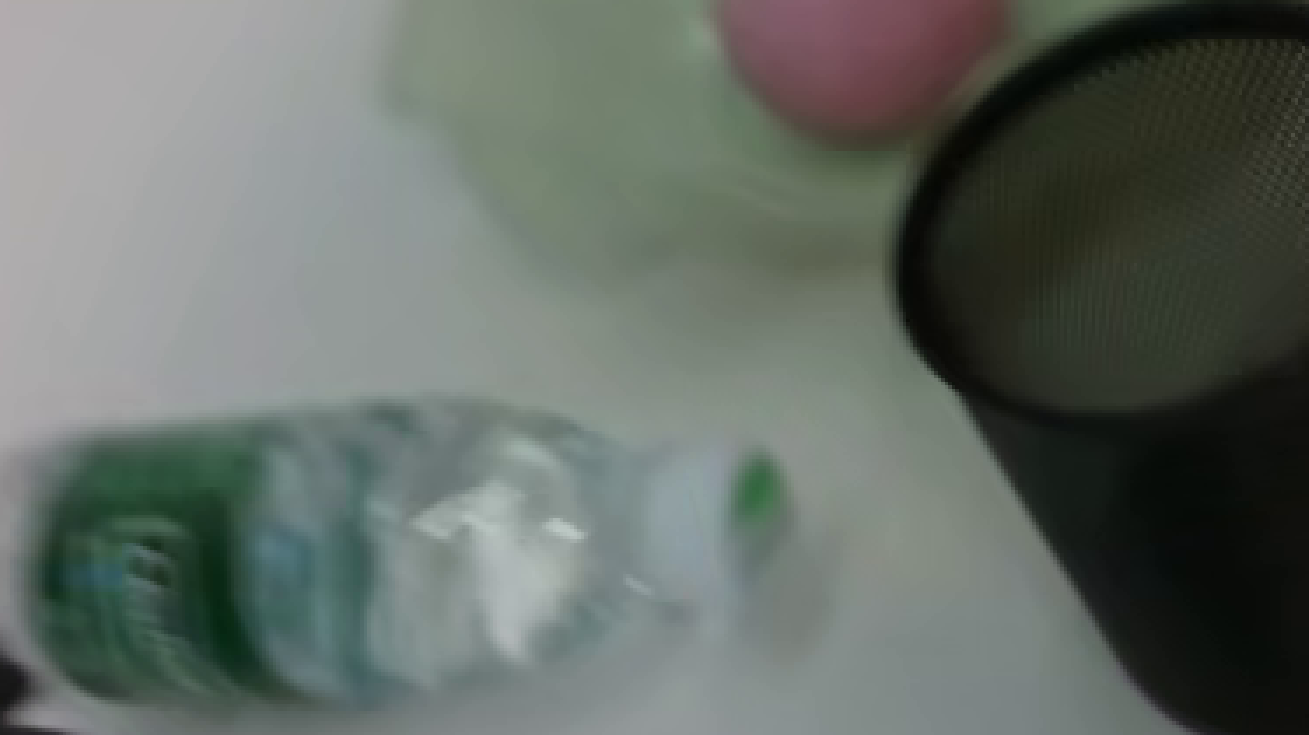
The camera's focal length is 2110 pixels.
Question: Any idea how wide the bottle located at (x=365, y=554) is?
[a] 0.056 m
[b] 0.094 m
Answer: [a] 0.056 m

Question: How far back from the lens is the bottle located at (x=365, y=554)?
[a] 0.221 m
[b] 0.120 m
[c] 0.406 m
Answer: [c] 0.406 m

